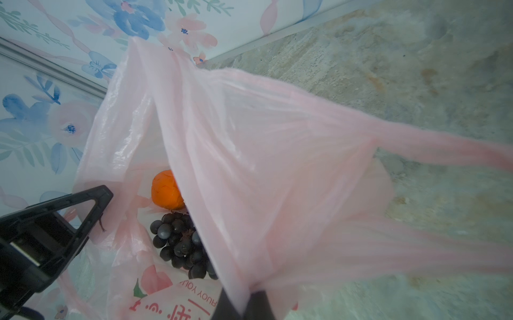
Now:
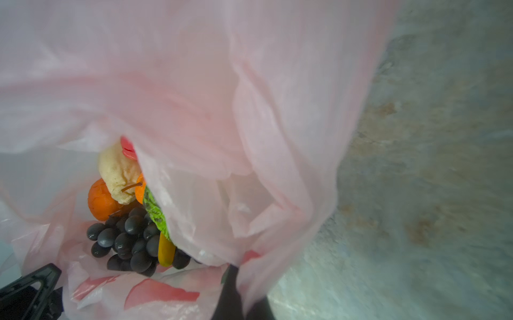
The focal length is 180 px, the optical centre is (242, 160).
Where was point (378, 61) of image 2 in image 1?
[397, 170]
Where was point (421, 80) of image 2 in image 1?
[421, 189]
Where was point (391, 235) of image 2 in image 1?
[397, 279]
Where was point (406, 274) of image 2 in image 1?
[404, 304]
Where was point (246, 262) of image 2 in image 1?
moved
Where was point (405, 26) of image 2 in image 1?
[414, 156]
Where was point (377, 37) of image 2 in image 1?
[397, 156]
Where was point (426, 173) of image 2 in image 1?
[420, 244]
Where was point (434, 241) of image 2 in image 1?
[422, 286]
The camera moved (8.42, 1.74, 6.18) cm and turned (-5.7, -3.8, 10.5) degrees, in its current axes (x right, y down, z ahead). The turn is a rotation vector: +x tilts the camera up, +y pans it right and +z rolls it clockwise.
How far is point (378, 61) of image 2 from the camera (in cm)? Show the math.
In image 1: (397, 170)
Lens distortion: small, but non-square pixels can throw off triangulation
Depth ≈ 10.6 cm
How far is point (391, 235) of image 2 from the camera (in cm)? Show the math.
In image 1: (397, 279)
Lens distortion: small, but non-square pixels can throw off triangulation
Depth ≈ 10.0 cm
